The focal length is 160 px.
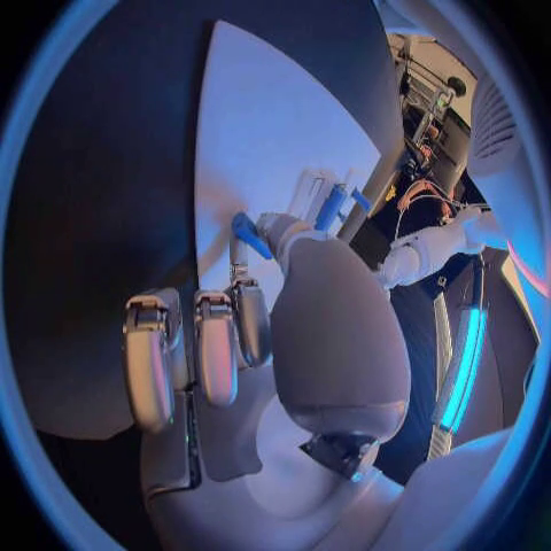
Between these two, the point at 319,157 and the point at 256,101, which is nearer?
the point at 256,101

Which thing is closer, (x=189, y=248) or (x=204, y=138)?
(x=204, y=138)

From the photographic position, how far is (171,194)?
7.4cm

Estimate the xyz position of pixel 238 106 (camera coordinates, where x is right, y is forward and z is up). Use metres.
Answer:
(-0.019, 0.066, 0.075)

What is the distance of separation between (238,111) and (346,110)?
12.7cm

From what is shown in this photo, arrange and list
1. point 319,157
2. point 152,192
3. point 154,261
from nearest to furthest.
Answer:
point 152,192 → point 154,261 → point 319,157

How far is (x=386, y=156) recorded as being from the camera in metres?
0.312

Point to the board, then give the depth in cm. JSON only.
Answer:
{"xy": [265, 127], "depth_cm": 8.6}

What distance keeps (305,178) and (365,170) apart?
0.209 metres

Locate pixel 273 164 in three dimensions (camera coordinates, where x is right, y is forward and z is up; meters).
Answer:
(0.001, 0.112, 0.070)

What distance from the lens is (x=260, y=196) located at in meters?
0.126

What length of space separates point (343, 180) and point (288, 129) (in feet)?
0.518

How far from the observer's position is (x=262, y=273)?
0.222 metres

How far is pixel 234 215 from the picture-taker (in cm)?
12.0

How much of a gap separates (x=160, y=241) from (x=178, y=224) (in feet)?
0.051

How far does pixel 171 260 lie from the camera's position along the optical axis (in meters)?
0.102

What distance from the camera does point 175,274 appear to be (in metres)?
0.113

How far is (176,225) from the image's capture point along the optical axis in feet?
0.294
